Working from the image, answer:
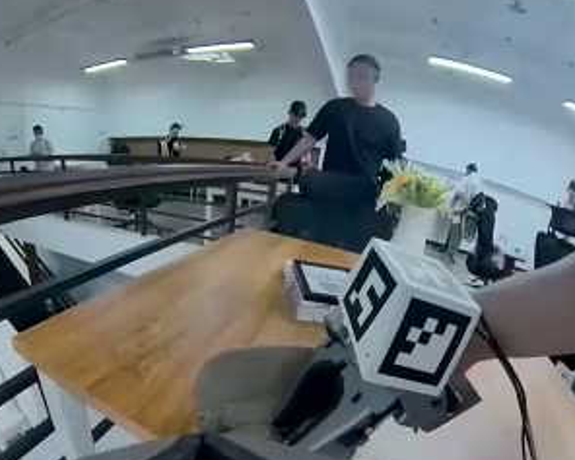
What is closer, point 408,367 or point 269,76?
point 408,367

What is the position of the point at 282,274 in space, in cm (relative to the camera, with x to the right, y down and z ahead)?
(-1.1, 11.8, 79.3)

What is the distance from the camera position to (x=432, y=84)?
18.757 ft

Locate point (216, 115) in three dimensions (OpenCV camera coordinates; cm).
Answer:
(-140.8, -251.5, 624.1)

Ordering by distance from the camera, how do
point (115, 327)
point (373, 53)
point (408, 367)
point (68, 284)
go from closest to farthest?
point (408, 367)
point (115, 327)
point (68, 284)
point (373, 53)

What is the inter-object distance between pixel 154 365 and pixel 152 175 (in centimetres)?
59.0

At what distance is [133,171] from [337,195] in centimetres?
97.3

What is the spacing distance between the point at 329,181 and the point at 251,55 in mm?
5601

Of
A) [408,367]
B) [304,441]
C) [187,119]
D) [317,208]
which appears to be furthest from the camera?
[187,119]

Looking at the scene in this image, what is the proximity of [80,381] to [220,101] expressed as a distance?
6.68 meters

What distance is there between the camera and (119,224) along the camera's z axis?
11.192ft

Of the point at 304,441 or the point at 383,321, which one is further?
the point at 304,441

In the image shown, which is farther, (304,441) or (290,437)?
(290,437)

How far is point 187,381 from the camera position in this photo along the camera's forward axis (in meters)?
0.32

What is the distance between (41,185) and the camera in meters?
0.43

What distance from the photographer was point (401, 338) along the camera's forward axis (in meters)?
0.17

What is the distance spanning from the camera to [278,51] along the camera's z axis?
5.80m

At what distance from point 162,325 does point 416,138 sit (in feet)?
21.40

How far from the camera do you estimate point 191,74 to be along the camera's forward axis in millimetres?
6010

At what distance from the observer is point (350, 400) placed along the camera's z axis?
20.3 centimetres

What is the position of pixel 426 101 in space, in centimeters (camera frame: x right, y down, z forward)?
(275.1, -251.1, 581.5)

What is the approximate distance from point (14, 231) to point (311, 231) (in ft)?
16.13

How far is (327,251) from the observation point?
1.15 m
